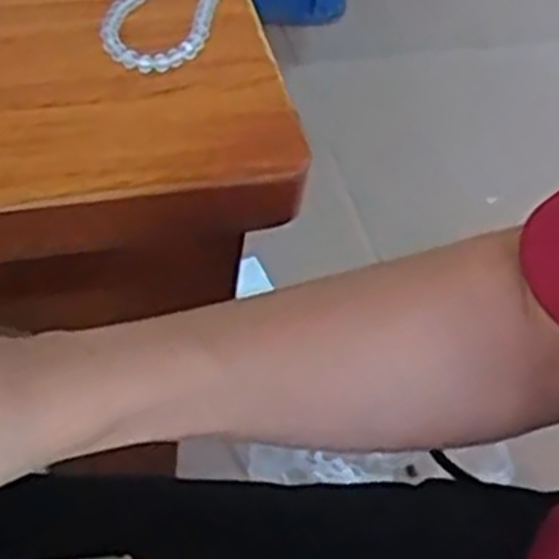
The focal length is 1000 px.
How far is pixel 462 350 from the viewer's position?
0.353 metres

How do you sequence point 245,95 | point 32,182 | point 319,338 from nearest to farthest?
1. point 319,338
2. point 32,182
3. point 245,95

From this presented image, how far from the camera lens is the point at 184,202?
400mm

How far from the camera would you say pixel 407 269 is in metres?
0.368

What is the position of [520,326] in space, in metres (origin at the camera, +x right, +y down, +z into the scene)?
(0.084, 0.016, 0.361)

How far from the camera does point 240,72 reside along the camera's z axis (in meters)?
0.440

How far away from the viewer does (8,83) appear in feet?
1.380

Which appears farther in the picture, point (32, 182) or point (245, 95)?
point (245, 95)

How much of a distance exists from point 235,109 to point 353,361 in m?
0.138

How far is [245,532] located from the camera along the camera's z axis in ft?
1.428

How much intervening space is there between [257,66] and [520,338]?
171 millimetres

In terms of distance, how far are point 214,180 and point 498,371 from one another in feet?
0.428

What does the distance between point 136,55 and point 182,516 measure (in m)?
0.199

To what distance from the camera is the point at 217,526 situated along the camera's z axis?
1.418ft

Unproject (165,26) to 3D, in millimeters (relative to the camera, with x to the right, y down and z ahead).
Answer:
(-53, -118, 453)

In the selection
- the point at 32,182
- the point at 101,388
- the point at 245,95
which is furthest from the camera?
the point at 245,95

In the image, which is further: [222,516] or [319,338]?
[222,516]

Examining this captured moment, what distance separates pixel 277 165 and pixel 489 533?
187 millimetres

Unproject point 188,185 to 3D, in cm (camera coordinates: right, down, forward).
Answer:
(-3.6, -3.8, 39.6)

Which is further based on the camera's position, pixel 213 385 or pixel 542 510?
pixel 542 510

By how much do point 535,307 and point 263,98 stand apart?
14.7 cm

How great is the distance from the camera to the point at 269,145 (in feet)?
1.344

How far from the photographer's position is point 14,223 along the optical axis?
384 millimetres
